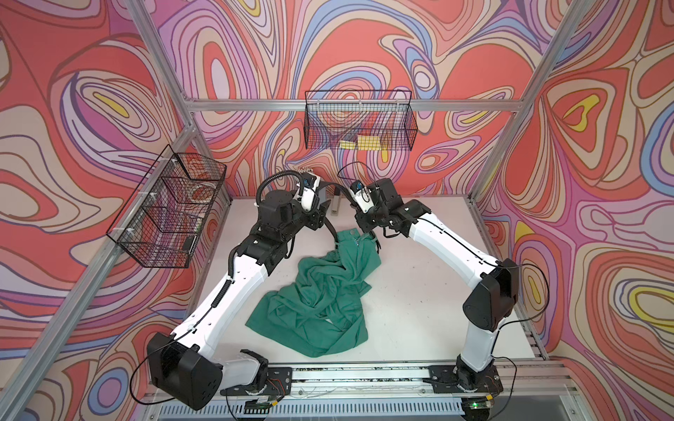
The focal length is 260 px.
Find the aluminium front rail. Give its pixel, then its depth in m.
(528, 379), 0.766 m
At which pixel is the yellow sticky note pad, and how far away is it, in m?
(363, 145), 0.854 m
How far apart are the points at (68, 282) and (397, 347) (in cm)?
84.4
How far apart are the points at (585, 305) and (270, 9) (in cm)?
120.2
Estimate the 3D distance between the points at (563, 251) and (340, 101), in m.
0.85
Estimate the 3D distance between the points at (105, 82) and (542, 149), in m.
1.25
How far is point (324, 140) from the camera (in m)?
1.04
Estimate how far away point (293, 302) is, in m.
0.82
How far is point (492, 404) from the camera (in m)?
0.71
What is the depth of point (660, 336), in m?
0.54
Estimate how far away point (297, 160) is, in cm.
112.1
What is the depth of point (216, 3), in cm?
71.8
